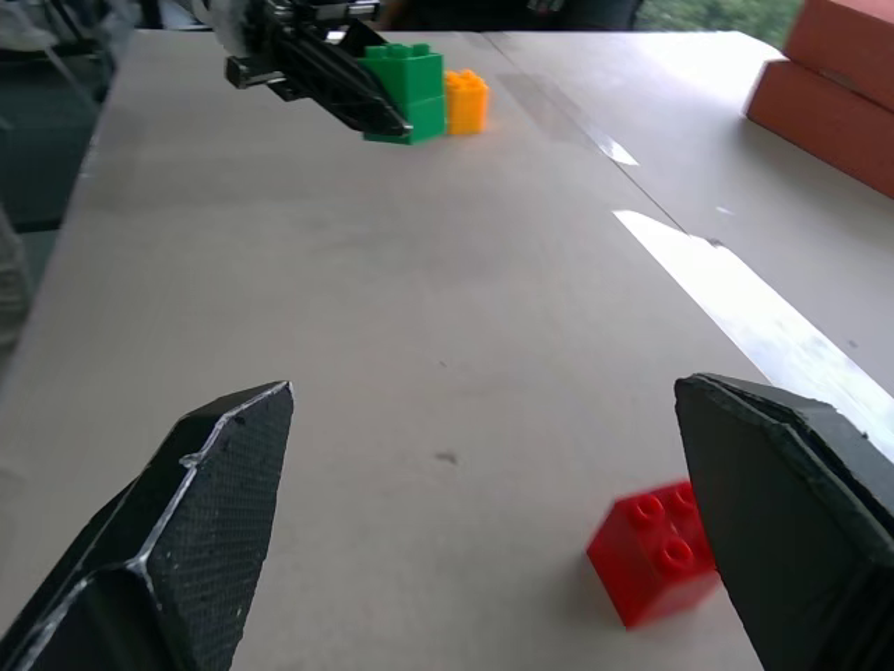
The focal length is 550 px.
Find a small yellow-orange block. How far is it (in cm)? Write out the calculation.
Pixel: (468, 101)
Edge pixels: (466, 69), (466, 134)
Size in pixels = 134 - 69 = 65 px
True size ≈ 5.0 cm
Depth = focal length × true size / size in pixels = 550 × 5.0 / 65 = 42.3 cm
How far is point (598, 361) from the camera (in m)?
0.272
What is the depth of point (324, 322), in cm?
27.7
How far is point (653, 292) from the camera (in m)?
0.314
